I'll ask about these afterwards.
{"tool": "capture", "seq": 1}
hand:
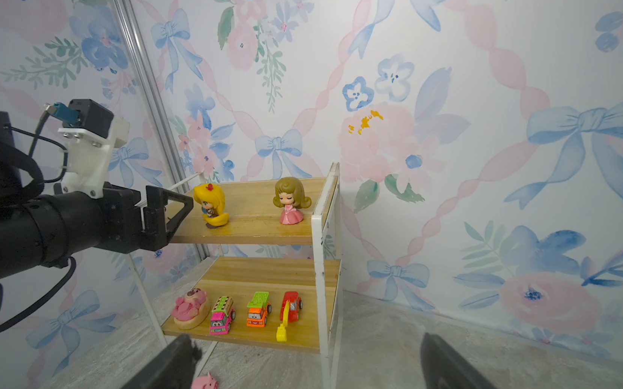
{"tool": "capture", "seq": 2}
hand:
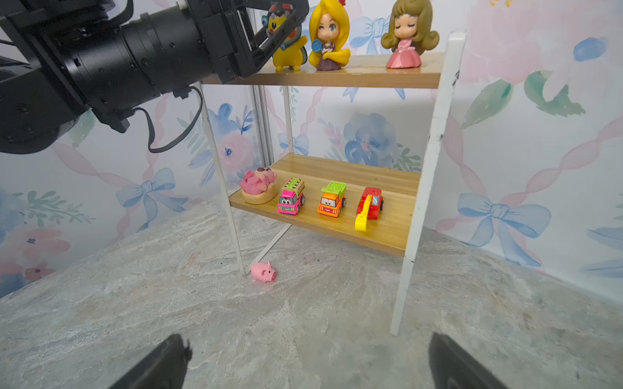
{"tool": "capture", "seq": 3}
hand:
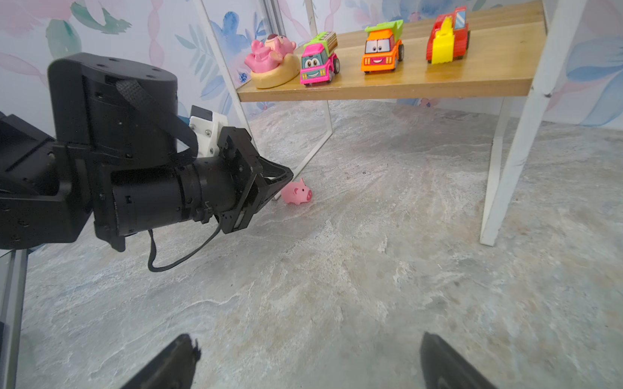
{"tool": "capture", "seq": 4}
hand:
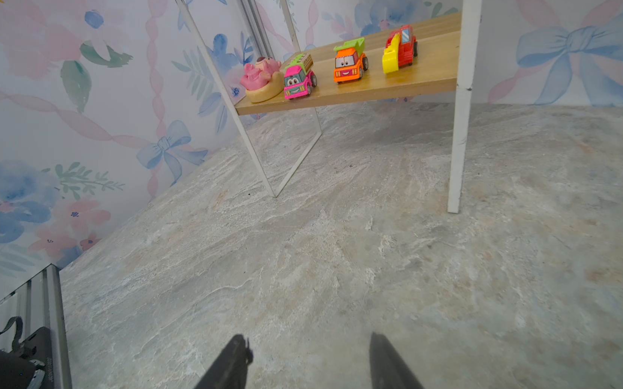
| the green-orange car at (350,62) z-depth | 273 mm. |
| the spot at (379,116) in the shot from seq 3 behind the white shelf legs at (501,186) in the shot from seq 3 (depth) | 313 mm. |
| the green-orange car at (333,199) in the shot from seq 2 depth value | 340 mm. |
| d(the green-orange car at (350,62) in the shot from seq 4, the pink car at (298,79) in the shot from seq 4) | 58 mm. |
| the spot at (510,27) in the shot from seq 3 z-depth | 239 mm. |
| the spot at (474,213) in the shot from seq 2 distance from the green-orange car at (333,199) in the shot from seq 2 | 358 mm. |
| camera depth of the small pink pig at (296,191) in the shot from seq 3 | 367 mm. |
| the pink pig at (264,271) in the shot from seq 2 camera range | 461 mm. |
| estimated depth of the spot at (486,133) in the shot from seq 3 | 402 mm. |
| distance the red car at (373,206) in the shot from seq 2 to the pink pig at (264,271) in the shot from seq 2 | 243 mm. |
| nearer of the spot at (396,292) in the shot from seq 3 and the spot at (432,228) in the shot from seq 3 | The spot at (396,292) in the shot from seq 3. |
